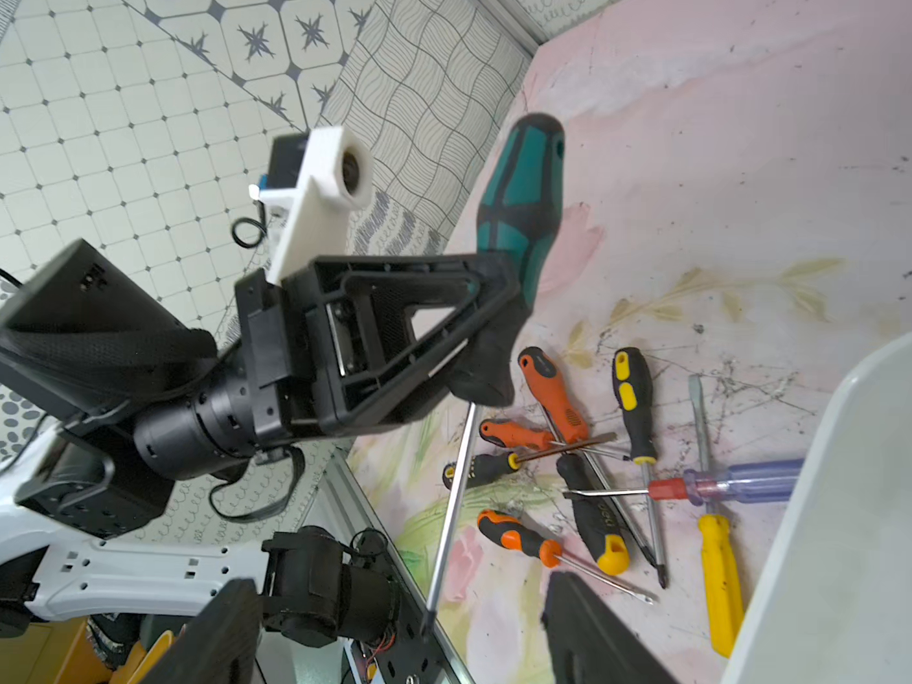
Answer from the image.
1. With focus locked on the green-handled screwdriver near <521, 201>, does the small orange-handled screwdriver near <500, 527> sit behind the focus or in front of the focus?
Behind the focus.
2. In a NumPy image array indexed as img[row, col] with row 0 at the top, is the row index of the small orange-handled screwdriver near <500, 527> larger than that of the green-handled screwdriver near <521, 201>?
Yes.
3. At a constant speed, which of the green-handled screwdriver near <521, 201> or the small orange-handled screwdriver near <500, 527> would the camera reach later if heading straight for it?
The small orange-handled screwdriver.
